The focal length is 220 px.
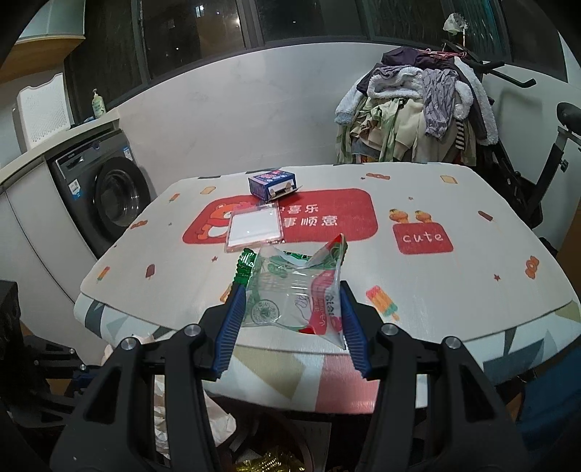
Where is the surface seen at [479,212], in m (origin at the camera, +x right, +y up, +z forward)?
(0.373, 0.039, 0.324)

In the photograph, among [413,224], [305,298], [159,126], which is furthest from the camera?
[159,126]

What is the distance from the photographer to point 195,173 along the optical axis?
1.257 metres

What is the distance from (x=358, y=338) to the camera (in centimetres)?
7.6

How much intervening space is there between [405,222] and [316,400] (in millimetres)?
305

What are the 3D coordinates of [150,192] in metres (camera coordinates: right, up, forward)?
(-0.947, 0.274, 1.282)

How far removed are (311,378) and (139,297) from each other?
30.3 centimetres

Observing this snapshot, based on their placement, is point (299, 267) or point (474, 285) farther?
point (474, 285)

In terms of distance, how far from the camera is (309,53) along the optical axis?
0.911 meters

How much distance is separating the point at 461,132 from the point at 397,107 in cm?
27.6

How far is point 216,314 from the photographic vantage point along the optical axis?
0.088 m

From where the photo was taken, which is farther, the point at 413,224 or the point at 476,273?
the point at 413,224

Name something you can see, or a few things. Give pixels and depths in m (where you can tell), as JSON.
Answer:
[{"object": "washing machine", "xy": [109, 192], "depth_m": 0.941}, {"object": "exercise bike", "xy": [548, 172]}, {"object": "flat clear case", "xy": [254, 229]}, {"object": "patterned tablecloth", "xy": [435, 291], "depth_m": 0.229}, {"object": "clear plastic wrapper", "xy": [290, 276]}, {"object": "blue carton", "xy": [272, 185], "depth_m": 0.454}]

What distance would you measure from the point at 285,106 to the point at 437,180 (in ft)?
3.060

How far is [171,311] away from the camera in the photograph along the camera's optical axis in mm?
277

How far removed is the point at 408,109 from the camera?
0.663 meters

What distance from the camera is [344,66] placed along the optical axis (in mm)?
955

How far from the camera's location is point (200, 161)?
121.8 centimetres
